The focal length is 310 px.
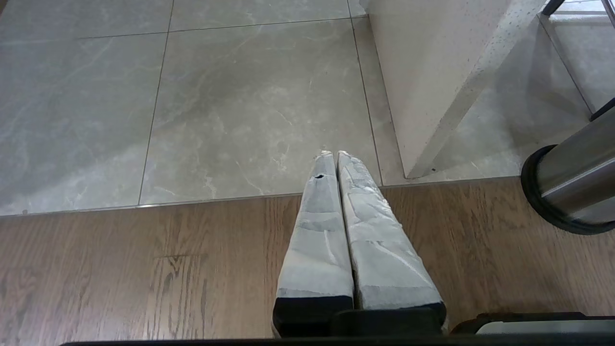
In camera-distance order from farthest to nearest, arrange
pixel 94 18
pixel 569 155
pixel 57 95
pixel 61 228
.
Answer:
1. pixel 94 18
2. pixel 57 95
3. pixel 61 228
4. pixel 569 155

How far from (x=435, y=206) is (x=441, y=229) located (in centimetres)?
5.7

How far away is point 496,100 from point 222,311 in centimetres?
89.9

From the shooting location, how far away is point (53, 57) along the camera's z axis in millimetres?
987

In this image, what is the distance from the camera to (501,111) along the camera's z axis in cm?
86.1

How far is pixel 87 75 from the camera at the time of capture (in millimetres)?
952

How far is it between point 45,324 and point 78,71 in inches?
28.39

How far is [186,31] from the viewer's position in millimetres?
1022

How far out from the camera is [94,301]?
2.228ft

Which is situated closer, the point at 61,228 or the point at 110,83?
the point at 61,228

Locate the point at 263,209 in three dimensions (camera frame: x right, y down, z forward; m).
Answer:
(-0.108, 0.076, 0.757)

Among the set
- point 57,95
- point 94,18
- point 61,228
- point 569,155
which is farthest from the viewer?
point 94,18

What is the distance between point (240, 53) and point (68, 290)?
77.2 cm

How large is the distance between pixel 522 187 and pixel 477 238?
7.34 inches

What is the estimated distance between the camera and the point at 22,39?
3.358 ft

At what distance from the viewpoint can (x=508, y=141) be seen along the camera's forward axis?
82.2cm

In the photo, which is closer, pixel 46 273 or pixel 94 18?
pixel 46 273

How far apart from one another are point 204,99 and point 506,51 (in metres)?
0.748

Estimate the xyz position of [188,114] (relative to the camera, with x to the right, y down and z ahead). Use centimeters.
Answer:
(-33.7, -18.0, 88.1)

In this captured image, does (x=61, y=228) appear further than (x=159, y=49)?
No

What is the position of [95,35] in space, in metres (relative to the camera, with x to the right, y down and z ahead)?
(-0.699, -0.471, 1.025)

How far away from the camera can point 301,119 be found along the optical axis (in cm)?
86.5

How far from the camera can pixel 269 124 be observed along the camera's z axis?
0.861m
